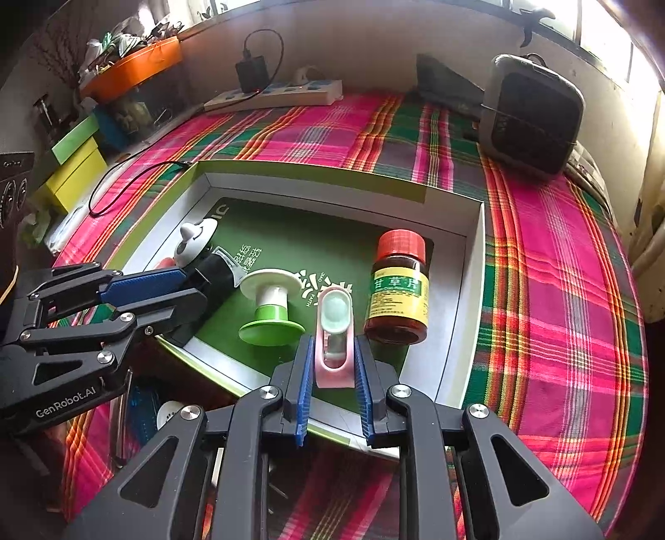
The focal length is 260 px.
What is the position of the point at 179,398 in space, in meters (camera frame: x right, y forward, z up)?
(-0.093, 0.125, -0.073)

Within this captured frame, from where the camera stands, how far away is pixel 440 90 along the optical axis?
0.30 metres

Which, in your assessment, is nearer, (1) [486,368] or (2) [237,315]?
(1) [486,368]

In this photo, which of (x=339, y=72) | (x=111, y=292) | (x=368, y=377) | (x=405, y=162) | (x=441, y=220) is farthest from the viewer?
(x=339, y=72)

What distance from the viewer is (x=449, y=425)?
64 millimetres

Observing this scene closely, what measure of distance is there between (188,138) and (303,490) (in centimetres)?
46.8

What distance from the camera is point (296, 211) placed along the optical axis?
19.3cm

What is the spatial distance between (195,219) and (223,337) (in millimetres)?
122

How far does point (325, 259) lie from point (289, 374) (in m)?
0.09

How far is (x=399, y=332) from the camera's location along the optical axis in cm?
11.5

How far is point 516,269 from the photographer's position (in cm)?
15.0

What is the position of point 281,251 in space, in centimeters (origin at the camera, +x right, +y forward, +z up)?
(-3.4, 17.3, 1.9)

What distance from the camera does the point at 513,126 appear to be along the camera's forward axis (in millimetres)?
179

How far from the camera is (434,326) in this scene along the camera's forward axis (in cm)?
13.5

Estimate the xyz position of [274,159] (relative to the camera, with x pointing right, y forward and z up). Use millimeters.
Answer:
(-59, 244, 126)

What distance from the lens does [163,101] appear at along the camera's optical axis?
1.270 ft

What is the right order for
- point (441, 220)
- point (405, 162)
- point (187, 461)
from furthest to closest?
point (405, 162) → point (441, 220) → point (187, 461)

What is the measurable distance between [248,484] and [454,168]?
275mm

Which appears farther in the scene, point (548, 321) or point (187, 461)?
point (548, 321)

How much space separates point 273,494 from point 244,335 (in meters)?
0.09

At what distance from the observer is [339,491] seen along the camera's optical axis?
0.313 feet

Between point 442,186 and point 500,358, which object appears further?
point 442,186

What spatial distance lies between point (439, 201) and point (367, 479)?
6.51 inches
